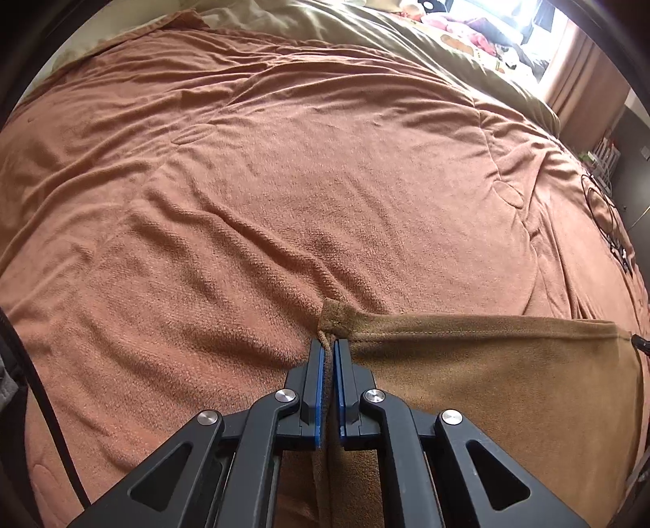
Between the orange blanket seen at column 284, row 183 and the spot at column 263, row 296, the object deeper in the scene is the orange blanket seen at column 284, row 183.
The 3D distance between the orange blanket seen at column 284, row 183 and the spot at column 206, row 104 comes to 214 millimeters.
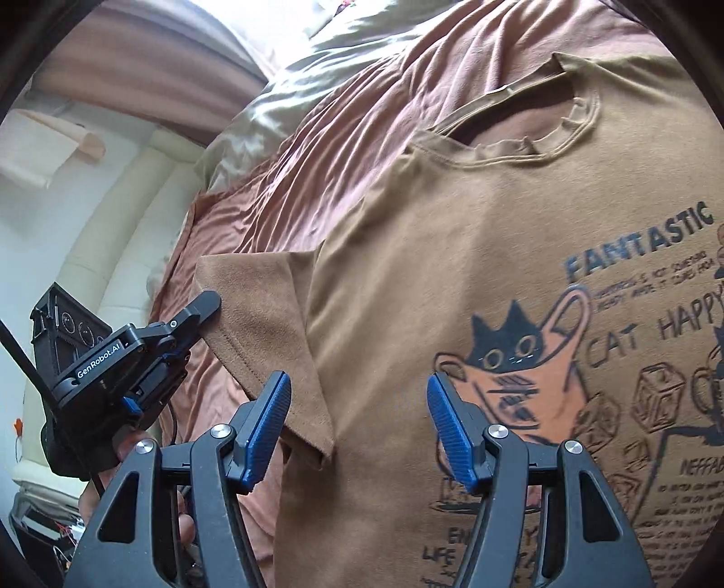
Between the spot at column 547, row 204 and the brown T-shirt seen at column 452, row 254, the object deeper in the scene is the brown T-shirt seen at column 452, row 254.
The 3D distance between the sleeve seen at column 267, row 317 and the brown T-shirt seen at column 452, row 254 comes to 125 millimeters.
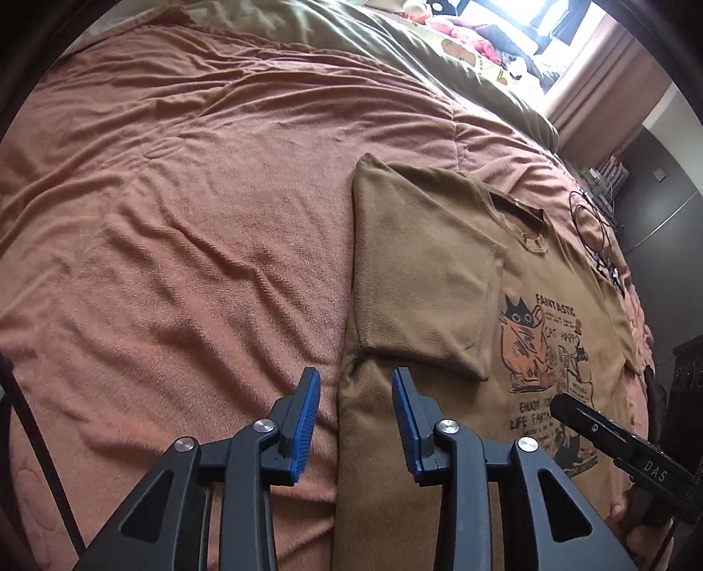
Between the orange-pink blanket seen at column 198, row 220 and the brown T-shirt seen at column 567, row 281, the object deeper in the scene is the brown T-shirt.
The 3D distance between the brown T-shirt seen at column 567, row 281 and the sleeve seen at column 422, row 281 comes to 312 millimeters.
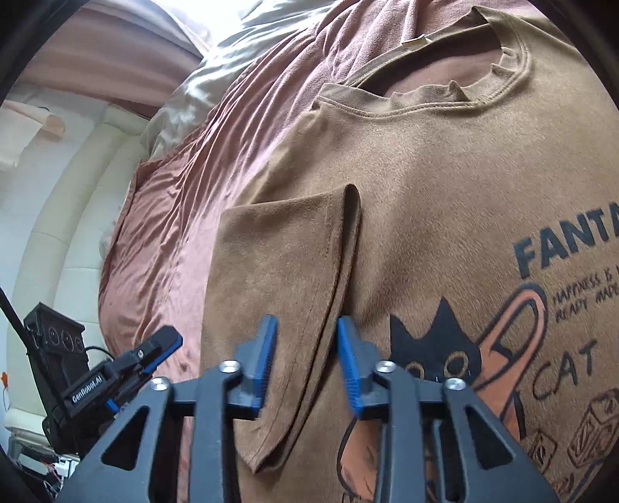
Between the spot at column 145, row 146 and the spot at column 362, row 404, the object deeper in the scene is the spot at column 145, row 146.
The 3D distance between the T-shirt seen at column 444, row 193 and the spot at column 362, row 404 comes to 84 millimeters.
